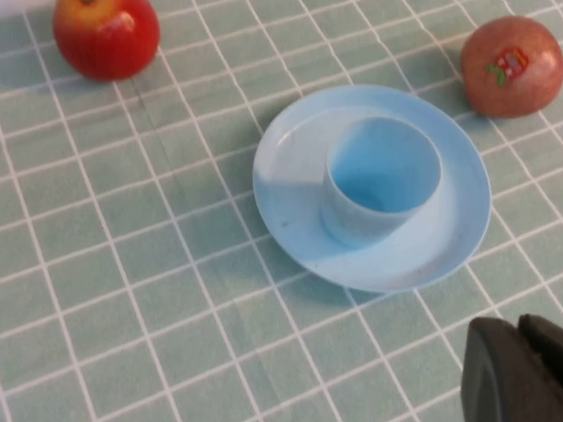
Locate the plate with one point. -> [290, 183]
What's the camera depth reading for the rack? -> not in view
